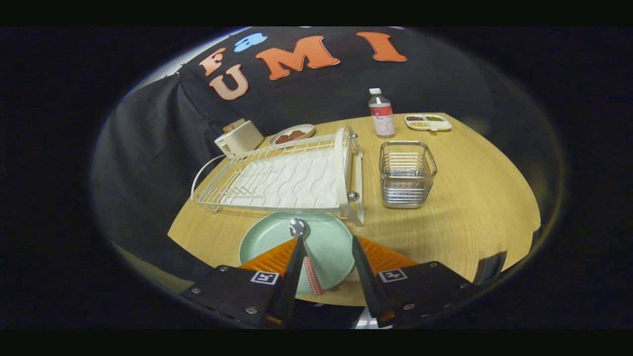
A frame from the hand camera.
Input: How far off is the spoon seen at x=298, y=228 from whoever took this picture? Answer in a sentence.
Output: From where the picture was taken, the spoon seen at x=298, y=228 is about 26.6 centimeters away.
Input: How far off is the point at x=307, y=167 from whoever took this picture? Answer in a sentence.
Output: From where the picture was taken, the point at x=307, y=167 is about 41.1 centimeters away.
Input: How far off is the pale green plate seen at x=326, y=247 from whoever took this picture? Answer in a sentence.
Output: From where the picture was taken, the pale green plate seen at x=326, y=247 is about 23.7 centimeters away.
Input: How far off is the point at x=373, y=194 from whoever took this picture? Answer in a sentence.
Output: From where the picture was taken, the point at x=373, y=194 is about 29.5 centimeters away.
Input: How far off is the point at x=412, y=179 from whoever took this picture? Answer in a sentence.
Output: From where the picture was taken, the point at x=412, y=179 is about 19.1 centimeters away.
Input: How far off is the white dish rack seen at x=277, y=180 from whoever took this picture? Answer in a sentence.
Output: From where the picture was taken, the white dish rack seen at x=277, y=180 is about 41.1 centimeters away.
